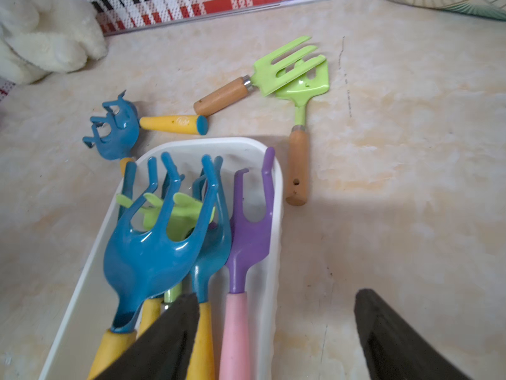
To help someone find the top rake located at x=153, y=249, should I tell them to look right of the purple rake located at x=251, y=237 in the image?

no

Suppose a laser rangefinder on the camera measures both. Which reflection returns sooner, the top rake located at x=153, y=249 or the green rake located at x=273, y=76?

the top rake

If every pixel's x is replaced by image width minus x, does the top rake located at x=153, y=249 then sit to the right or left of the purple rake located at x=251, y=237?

right

